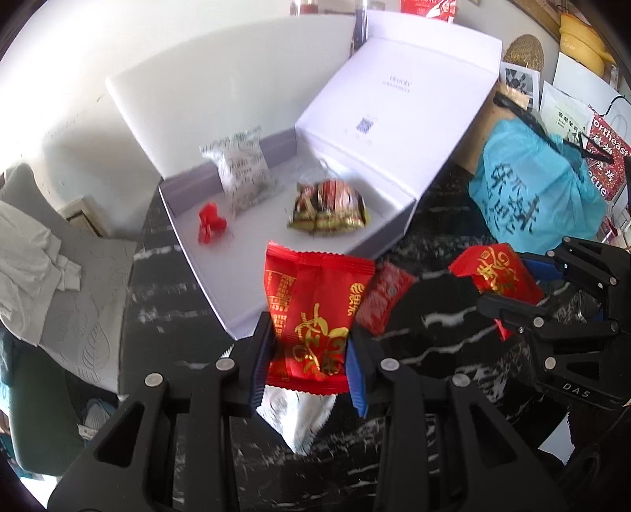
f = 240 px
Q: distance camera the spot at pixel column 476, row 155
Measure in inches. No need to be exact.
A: 13
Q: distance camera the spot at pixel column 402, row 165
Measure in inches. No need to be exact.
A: 10
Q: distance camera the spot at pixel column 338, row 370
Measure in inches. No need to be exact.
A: 4
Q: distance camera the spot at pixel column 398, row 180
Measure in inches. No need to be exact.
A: 10
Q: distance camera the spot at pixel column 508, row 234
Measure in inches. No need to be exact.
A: 9
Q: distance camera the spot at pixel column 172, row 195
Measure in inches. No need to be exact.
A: 11
